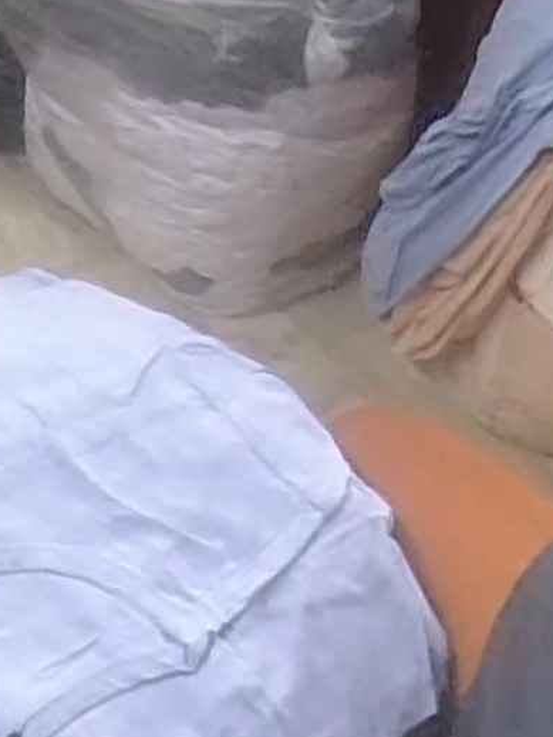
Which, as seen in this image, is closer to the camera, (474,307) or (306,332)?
(474,307)

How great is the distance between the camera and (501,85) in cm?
109.9

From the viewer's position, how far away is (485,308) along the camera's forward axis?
3.995 ft

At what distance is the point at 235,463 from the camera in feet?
1.619

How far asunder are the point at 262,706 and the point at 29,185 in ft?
3.909

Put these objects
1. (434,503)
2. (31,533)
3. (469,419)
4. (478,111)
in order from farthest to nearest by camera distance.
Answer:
(469,419)
(478,111)
(434,503)
(31,533)

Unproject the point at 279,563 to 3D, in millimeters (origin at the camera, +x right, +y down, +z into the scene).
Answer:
(1, 88, 462)

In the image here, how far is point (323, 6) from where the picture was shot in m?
1.126

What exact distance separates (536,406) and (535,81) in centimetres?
38.9

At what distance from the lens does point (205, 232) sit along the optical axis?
4.289 feet

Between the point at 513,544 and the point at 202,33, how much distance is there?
770 millimetres

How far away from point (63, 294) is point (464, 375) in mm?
770

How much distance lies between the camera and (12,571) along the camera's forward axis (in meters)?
0.432

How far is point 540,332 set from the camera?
3.743ft

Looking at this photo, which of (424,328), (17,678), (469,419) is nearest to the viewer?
(17,678)

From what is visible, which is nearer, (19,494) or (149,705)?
(149,705)

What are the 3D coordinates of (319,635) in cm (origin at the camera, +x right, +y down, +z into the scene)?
(1.9, 11.8, 45.7)

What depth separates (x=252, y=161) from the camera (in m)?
1.236

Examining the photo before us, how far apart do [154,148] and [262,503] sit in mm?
818

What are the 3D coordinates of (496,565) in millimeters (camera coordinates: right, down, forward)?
(114, 102, 539)

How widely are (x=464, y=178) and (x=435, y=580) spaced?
2.245 ft

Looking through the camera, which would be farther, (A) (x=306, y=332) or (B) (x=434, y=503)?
(A) (x=306, y=332)

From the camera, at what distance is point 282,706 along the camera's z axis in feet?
1.410
